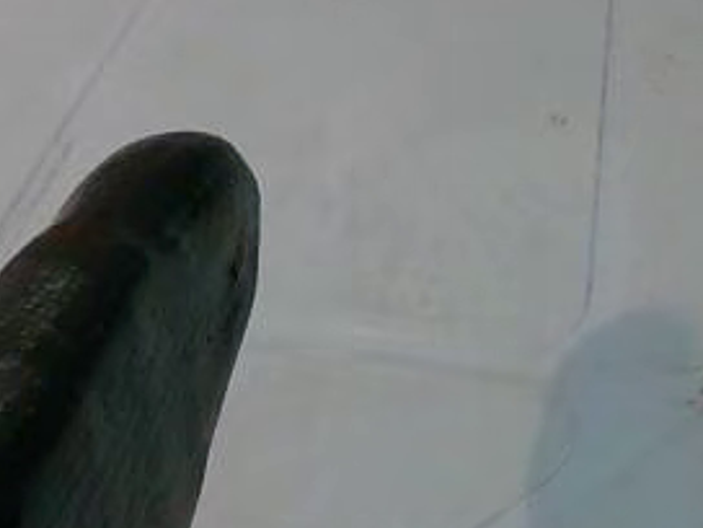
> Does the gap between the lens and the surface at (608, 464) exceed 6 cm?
Yep.
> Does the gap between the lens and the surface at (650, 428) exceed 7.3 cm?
Yep.
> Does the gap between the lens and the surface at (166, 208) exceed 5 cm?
Yep.
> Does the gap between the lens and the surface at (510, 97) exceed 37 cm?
Nope.
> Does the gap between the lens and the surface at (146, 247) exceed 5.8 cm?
Yep.
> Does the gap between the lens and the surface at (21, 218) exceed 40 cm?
Nope.
